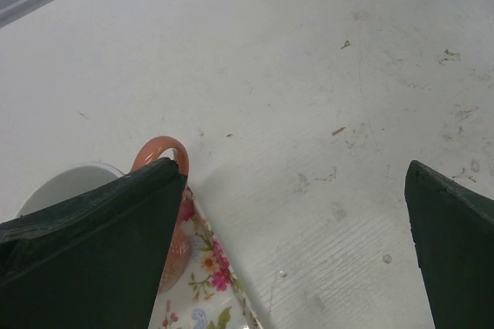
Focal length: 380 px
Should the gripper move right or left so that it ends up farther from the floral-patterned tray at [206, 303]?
Right

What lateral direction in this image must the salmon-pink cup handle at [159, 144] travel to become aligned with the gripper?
Right

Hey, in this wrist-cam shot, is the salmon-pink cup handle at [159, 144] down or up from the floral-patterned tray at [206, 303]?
Up

